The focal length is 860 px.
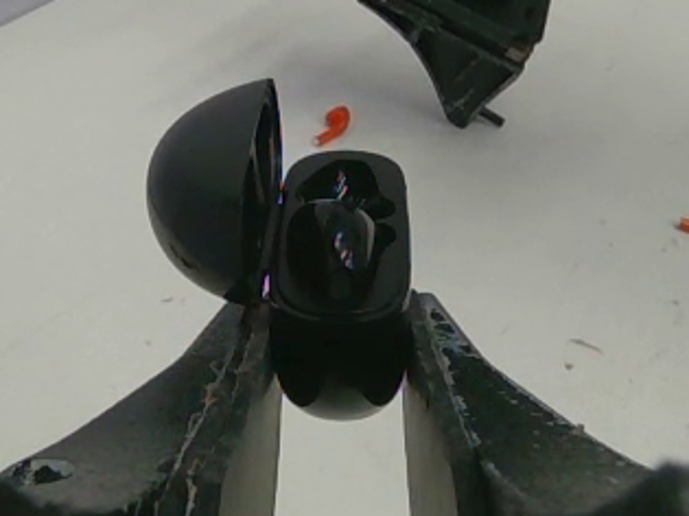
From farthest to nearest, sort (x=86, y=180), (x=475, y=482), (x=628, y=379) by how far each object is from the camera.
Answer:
(x=86, y=180)
(x=628, y=379)
(x=475, y=482)

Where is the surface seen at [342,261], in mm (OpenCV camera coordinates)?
(0, 0, 120)

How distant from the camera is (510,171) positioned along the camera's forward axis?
1.684 ft

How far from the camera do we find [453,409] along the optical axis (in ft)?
0.303

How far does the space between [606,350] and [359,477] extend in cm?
14.0

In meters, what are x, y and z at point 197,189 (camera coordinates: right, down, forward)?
(-0.021, -0.010, 0.120)

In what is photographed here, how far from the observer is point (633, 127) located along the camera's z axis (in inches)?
21.06

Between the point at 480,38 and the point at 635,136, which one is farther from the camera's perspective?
the point at 635,136

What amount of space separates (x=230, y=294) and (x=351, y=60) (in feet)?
1.592

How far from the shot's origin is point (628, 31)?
59.8cm

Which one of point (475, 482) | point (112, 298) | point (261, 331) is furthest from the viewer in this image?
point (112, 298)

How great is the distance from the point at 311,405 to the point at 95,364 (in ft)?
1.071

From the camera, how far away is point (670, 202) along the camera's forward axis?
49.5 centimetres

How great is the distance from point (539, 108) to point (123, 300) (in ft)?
0.937

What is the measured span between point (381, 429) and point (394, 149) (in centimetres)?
19.0

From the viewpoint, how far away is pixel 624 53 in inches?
22.99

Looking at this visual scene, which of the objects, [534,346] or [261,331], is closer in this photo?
[261,331]

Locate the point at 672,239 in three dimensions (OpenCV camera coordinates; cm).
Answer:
(18.2, -1.0, 47.6)

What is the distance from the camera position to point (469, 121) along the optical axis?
0.529m

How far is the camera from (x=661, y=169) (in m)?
0.512

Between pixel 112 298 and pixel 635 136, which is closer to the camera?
pixel 112 298

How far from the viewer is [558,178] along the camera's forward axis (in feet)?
1.668

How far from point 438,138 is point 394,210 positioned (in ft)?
1.340
